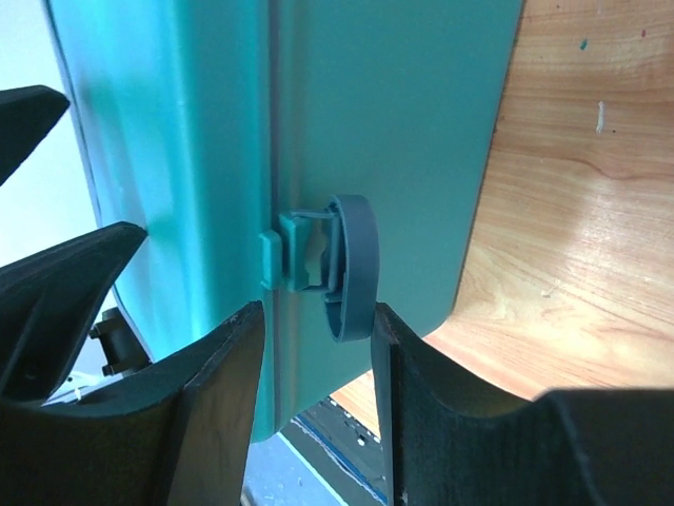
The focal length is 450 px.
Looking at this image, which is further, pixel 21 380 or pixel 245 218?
pixel 21 380

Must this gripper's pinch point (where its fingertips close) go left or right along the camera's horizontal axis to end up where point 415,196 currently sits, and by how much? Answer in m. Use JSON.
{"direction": "right", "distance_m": 0.040}

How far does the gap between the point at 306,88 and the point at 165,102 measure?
39 mm

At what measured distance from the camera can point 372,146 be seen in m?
0.160

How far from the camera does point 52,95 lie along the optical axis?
0.194m

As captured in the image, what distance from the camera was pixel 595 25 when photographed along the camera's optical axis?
17.0cm

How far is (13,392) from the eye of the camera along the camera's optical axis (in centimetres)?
17.1

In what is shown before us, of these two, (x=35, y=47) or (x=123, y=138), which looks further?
(x=35, y=47)

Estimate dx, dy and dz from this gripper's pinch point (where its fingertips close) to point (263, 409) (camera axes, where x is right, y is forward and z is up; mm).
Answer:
(-23, 32, -44)

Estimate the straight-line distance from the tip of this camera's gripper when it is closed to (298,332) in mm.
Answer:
30

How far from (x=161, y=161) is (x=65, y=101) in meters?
0.103

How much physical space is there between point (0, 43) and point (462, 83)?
0.754 meters

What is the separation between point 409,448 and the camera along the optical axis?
0.239 ft

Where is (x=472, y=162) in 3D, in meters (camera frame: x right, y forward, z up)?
(0.064, 0.212, 0.042)

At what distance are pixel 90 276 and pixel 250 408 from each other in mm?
90

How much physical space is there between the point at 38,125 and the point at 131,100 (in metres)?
0.093

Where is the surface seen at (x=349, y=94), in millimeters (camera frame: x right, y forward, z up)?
(4, 143, 50)

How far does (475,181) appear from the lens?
0.728ft

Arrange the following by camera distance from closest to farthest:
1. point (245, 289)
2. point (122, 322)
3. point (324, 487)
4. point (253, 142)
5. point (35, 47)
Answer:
point (253, 142)
point (245, 289)
point (324, 487)
point (122, 322)
point (35, 47)

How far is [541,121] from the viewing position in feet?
0.646

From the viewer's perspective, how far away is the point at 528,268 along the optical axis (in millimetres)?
223

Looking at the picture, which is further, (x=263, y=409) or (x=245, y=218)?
(x=263, y=409)

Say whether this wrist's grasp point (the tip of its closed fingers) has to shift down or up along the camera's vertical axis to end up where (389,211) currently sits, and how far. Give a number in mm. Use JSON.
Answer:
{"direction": "up", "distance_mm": 36}

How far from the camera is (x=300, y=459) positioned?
521 mm

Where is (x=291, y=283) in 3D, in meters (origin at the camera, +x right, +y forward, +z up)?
(-0.015, 0.148, -0.010)

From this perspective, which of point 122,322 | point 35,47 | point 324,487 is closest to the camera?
point 324,487

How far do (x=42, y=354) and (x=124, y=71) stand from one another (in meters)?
0.116
